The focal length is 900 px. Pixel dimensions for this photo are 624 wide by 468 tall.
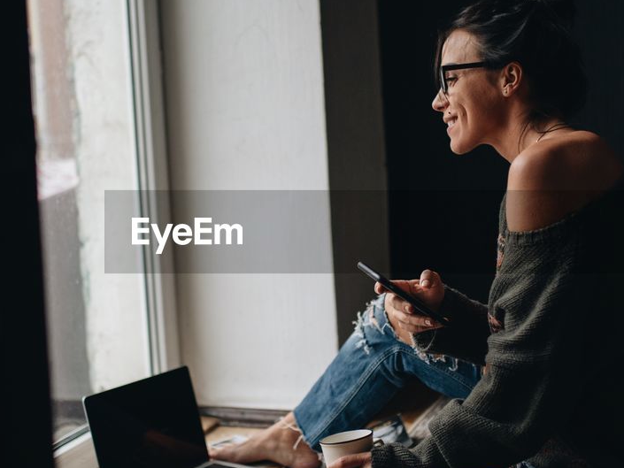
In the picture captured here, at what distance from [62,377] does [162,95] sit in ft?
3.09

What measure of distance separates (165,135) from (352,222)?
65 cm

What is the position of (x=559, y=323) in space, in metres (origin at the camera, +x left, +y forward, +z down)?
(-0.38, 1.39, 0.14)

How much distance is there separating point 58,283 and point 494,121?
129 centimetres

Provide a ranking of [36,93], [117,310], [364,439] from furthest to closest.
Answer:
[117,310], [36,93], [364,439]

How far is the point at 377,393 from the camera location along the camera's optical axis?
2109 millimetres

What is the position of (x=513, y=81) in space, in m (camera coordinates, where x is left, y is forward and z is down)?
(-0.35, 1.58, -0.26)

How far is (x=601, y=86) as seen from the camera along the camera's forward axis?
2.86 m

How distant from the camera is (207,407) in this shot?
2859 millimetres

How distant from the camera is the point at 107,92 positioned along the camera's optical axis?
8.71 ft

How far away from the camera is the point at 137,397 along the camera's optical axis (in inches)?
85.8

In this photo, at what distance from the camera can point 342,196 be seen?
279 cm

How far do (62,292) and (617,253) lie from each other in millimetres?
1505

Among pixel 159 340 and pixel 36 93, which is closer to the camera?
pixel 36 93

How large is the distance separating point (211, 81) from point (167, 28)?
225mm

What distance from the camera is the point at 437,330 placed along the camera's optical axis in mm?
1827

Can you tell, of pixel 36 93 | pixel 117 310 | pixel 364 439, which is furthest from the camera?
pixel 117 310

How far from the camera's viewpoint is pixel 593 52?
9.39 feet

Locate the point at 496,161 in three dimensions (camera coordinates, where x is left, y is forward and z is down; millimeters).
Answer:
(-602, 2990, -238)

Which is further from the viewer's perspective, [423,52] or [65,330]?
[423,52]

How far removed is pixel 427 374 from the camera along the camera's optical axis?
2027 millimetres

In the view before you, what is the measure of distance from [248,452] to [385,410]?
0.63 meters
